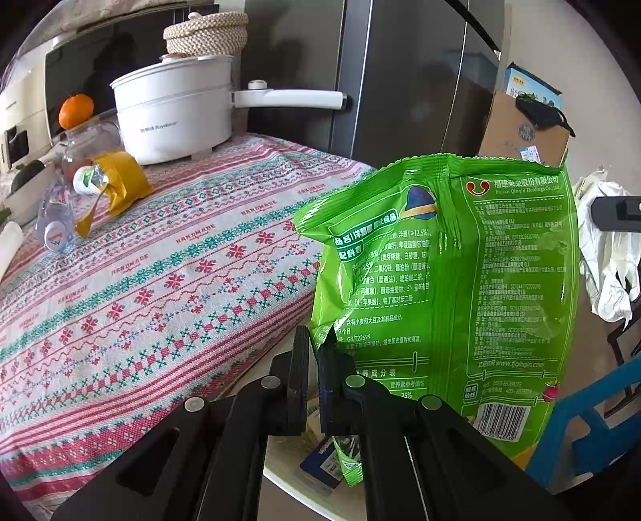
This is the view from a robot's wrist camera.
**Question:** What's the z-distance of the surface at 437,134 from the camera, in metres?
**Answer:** 0.596

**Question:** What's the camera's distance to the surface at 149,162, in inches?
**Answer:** 12.1

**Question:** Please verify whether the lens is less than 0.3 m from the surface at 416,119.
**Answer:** no

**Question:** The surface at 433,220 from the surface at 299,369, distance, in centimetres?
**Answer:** 7.8

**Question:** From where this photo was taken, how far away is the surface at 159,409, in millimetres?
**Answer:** 101

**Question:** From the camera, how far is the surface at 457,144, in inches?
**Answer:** 28.0

